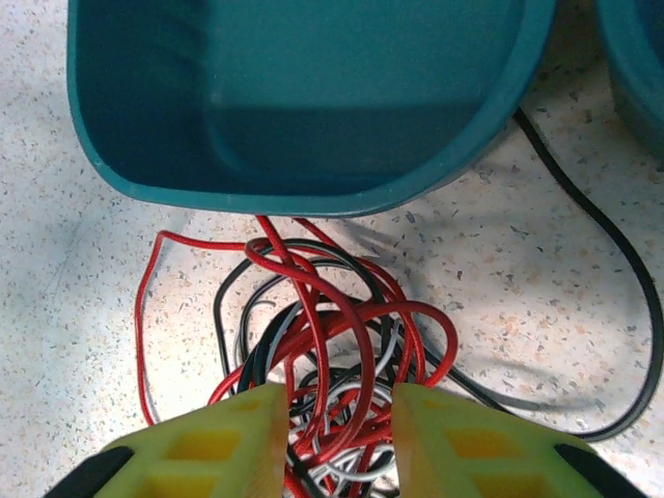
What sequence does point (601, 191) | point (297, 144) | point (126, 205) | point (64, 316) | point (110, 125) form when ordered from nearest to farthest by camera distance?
point (601, 191) → point (110, 125) → point (297, 144) → point (126, 205) → point (64, 316)

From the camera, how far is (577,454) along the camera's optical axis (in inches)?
2.38

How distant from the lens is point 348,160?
0.17 meters

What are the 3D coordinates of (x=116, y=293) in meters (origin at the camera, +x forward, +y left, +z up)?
(0.243, 0.131, -0.024)

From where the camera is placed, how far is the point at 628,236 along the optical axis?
0.13 meters

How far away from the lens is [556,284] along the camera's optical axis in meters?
0.14

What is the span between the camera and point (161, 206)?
0.22 meters

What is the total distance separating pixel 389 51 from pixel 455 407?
0.14 m

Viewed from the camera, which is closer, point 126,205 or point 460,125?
point 460,125

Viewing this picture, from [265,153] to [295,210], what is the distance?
8.7 centimetres

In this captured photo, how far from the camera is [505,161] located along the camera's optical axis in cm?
14.6

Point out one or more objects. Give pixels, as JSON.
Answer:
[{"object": "black strand", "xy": [656, 330]}, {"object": "cables", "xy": [337, 322]}]

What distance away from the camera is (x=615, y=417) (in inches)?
5.22

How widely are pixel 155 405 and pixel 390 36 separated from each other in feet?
0.74

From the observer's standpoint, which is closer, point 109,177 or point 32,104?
point 109,177

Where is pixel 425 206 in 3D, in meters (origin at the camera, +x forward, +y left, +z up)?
(0.159, -0.036, 0.018)

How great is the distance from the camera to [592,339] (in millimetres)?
135

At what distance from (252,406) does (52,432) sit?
0.28 meters
